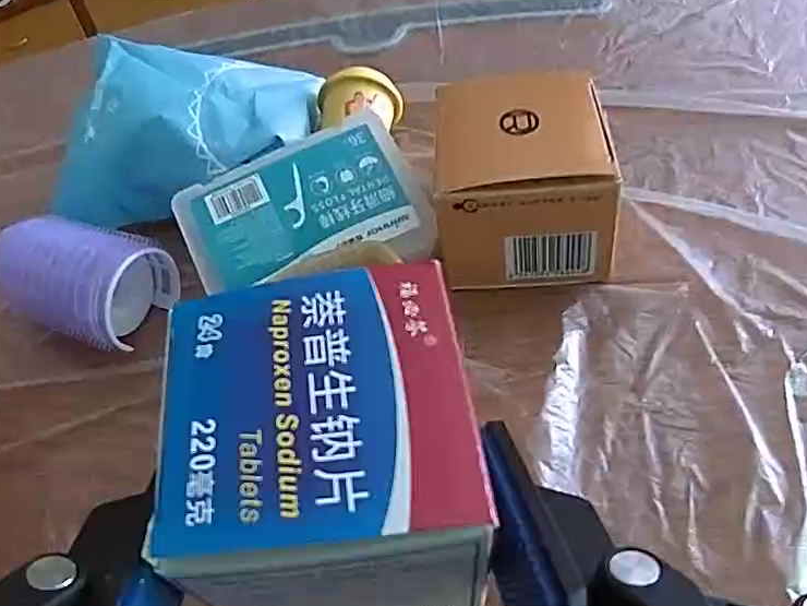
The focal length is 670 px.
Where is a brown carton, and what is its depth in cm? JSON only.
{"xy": [525, 182], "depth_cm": 18.9}
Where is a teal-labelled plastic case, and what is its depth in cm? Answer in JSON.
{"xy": [306, 210], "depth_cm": 22.0}
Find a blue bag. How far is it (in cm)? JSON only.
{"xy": [170, 128], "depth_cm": 25.5}
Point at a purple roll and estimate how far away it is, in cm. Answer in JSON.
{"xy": [77, 286], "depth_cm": 22.4}
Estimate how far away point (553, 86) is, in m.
0.211
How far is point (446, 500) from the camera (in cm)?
7.9
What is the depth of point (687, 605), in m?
0.066
